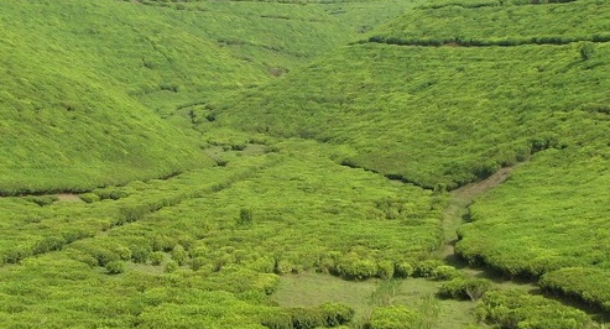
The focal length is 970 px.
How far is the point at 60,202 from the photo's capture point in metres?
74.2

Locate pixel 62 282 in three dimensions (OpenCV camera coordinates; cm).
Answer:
(-1301, 637, 5453)

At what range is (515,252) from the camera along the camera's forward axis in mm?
55947

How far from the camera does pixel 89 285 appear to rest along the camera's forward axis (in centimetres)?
5440

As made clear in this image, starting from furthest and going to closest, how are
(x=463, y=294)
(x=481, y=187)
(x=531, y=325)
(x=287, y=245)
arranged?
(x=481, y=187)
(x=287, y=245)
(x=463, y=294)
(x=531, y=325)

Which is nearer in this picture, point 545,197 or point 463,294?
point 463,294

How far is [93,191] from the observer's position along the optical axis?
78108 millimetres

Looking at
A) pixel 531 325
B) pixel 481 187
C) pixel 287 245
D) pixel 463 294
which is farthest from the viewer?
pixel 481 187

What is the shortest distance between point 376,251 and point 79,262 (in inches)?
696

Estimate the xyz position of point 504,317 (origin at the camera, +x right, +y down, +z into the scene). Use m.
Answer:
(9.64, 7.42, 46.39)

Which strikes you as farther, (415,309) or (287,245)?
(287,245)

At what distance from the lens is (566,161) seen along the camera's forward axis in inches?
2926

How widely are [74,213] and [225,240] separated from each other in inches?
496

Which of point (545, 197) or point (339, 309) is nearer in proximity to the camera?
point (339, 309)

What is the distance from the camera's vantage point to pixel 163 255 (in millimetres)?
62104

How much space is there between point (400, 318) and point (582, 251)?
13455 mm

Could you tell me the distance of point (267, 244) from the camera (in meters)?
63.1

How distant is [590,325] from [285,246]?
2333 cm

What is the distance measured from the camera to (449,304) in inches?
2005

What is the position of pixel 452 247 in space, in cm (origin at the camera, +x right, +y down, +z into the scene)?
(952, 541, 6213)

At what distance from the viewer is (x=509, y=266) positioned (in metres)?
54.4

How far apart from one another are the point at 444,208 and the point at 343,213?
306 inches

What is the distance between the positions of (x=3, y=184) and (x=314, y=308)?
34.4 meters
